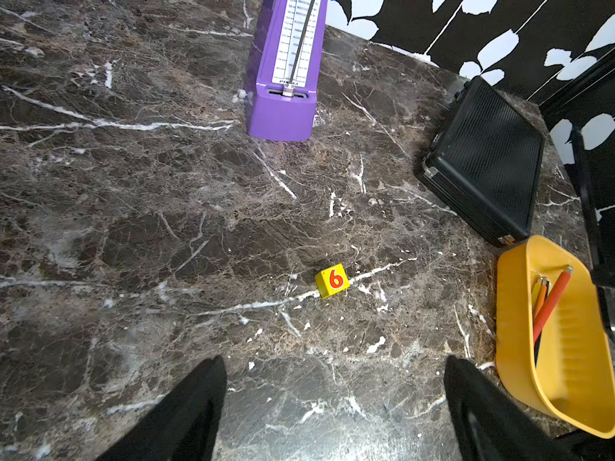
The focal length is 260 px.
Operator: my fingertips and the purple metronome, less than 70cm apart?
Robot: Yes.
